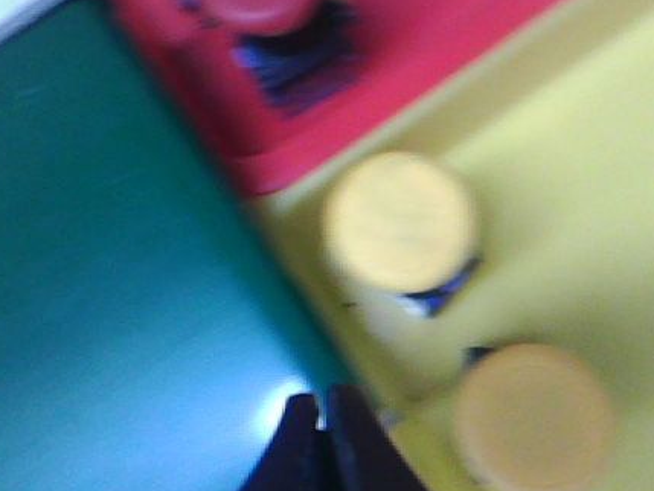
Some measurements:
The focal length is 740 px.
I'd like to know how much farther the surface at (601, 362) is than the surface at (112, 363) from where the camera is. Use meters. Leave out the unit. 0.054
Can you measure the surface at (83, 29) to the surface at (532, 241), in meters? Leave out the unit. 0.157
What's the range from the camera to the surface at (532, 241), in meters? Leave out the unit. 0.255
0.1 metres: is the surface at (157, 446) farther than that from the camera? yes
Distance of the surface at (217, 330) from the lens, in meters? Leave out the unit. 0.191
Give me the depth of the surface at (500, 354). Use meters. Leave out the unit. 0.190
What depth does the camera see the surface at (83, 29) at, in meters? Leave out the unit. 0.210
